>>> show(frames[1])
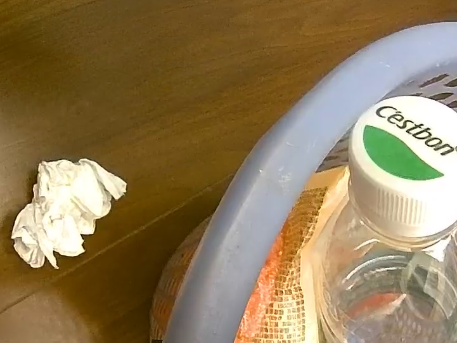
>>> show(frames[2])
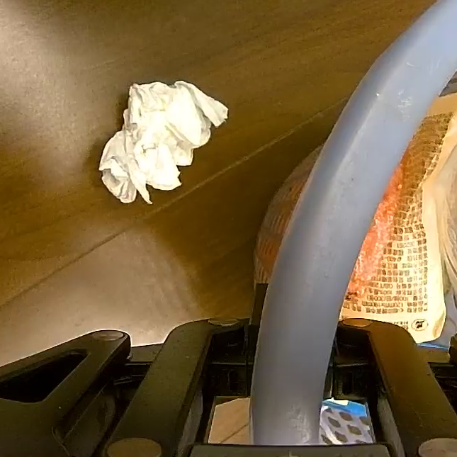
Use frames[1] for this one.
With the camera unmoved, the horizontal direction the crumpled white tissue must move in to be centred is right.
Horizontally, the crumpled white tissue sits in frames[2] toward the left.
